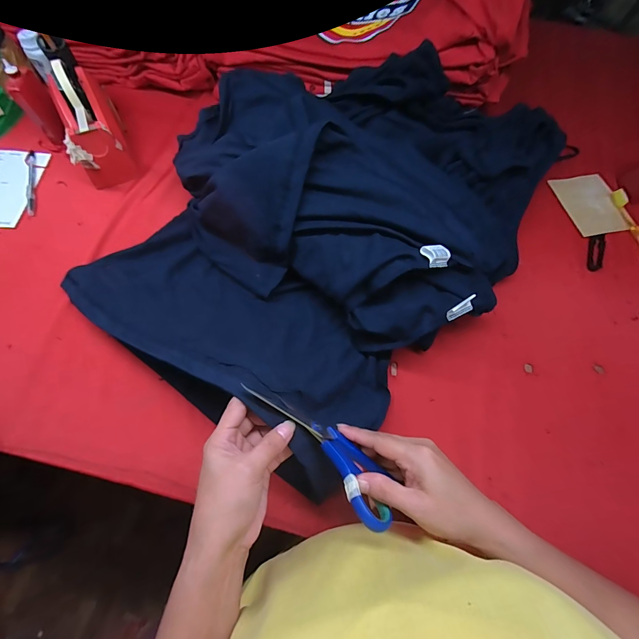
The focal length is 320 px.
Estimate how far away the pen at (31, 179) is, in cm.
54.0
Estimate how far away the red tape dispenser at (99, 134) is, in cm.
52.5
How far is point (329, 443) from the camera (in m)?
0.281
